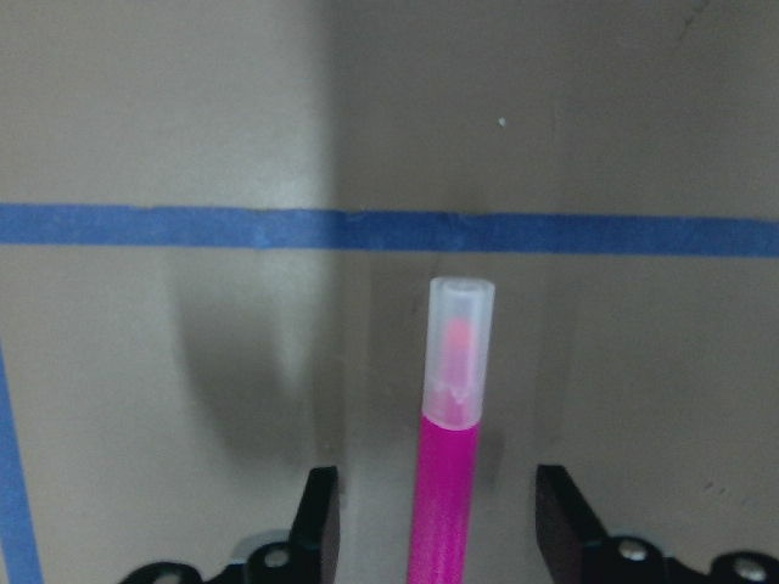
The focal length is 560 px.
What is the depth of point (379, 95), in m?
0.13
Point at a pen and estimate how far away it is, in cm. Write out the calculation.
Location: (460, 301)
Edge pixels: (420, 429), (477, 434)
Apparent size = sqrt((477 - 420)**2 + (434 - 429)**2) = 57 px
Actual size ~ 1.5 cm
Depth = focal length * actual size / apparent size = 560 * 1.5 / 57 = 14.7 cm
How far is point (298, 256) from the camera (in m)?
0.14
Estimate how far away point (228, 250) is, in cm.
14.1
